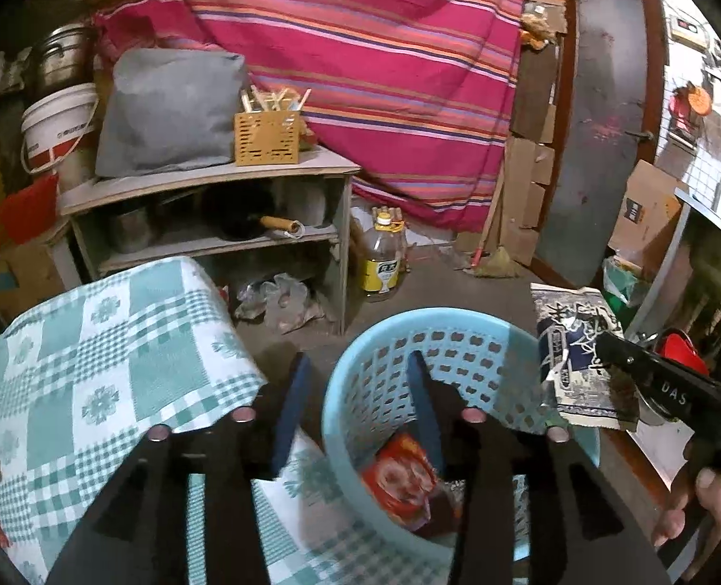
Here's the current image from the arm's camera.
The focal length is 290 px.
What's the camera depth reading for the yellow-labelled oil bottle at (x=381, y=257) in metres? Just the number.
Answer: 1.054
How far away does the light blue perforated basket at (x=457, y=352) sit from the point where this was shot in metres? Just the number.
Answer: 0.318
depth from camera for the spot at pixel (x=394, y=306)
Use metres. Just the number.
Answer: 1.116
What is the depth value of the red snack wrapper at (x=400, y=480) in metres? Just the number.
Answer: 0.296
How far does the camera sit from the carton at (x=576, y=347) in metres? Just the number.
Answer: 0.161
Which one's nearer, the spot at pixel (x=330, y=486) or the broom at (x=491, y=261)?
Answer: spot at pixel (x=330, y=486)
Can you tell how far the spot at pixel (x=468, y=179) is from the camera in metres? Just the number.
Answer: 1.265
Distance from the light blue perforated basket at (x=457, y=352) to the broom at (x=491, y=261) in metres? Just the number.
Answer: 1.221
